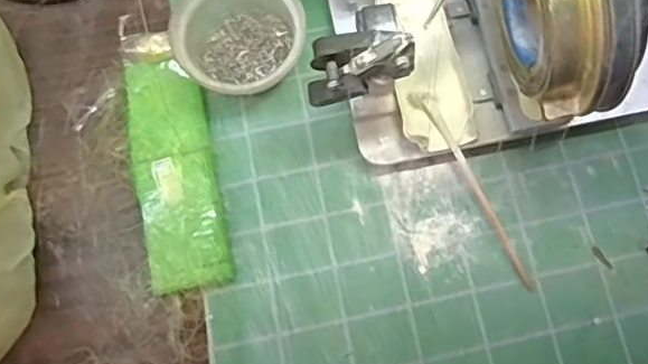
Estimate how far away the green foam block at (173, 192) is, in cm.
47.6
